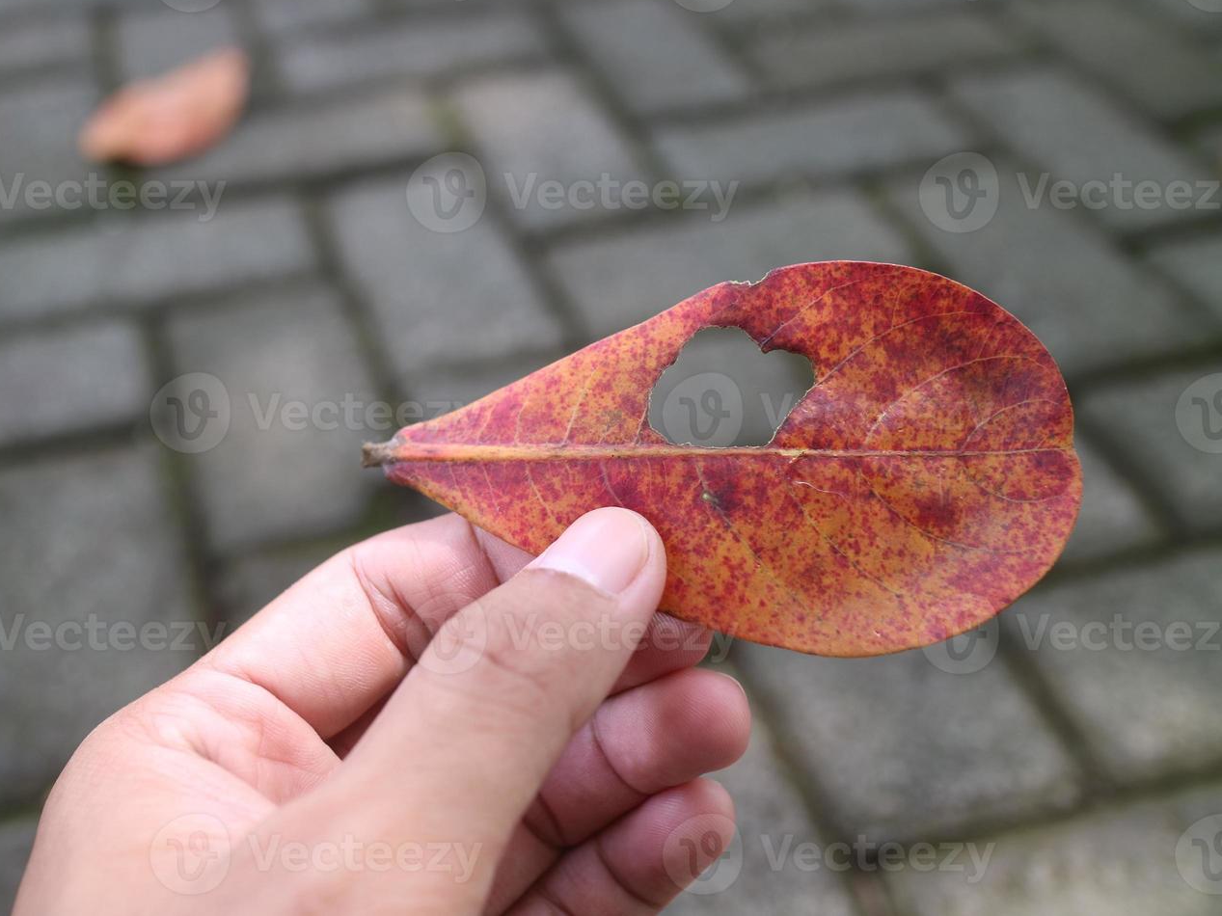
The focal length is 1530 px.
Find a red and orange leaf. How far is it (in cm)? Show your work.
Location: (832, 478)
Opposite edges: (367, 456), (1076, 467)
Span in the image = √((1076 − 367)² + (467 − 456)²) = 709 px
Real span ≈ 10.8 cm
Distance = focal length × real span / span in the image = 1530 × 10.8 / 709 = 23.3 cm
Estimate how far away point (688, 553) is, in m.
0.237
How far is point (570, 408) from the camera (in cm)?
24.2
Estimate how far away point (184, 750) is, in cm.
25.5
